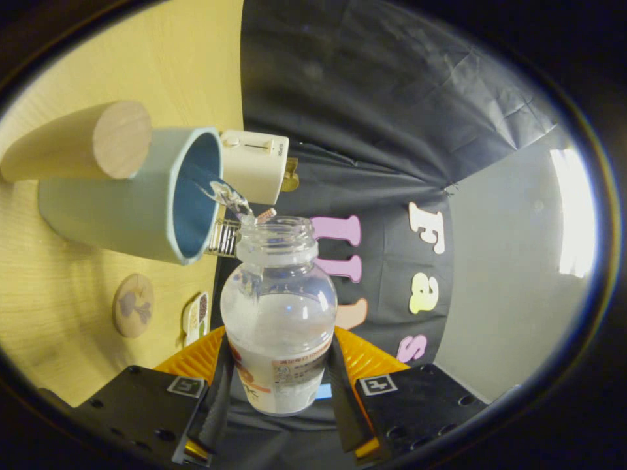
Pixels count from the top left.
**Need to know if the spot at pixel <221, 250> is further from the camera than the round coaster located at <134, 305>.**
Yes.

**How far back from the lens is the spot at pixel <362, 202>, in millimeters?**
1077 millimeters.

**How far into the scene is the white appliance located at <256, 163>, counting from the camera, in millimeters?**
415 millimeters.

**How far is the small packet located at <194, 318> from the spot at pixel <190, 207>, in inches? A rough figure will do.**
12 inches.

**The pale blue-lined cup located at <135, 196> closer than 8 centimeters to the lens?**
Yes.

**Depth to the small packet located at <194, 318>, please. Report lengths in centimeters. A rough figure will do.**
31 centimeters.

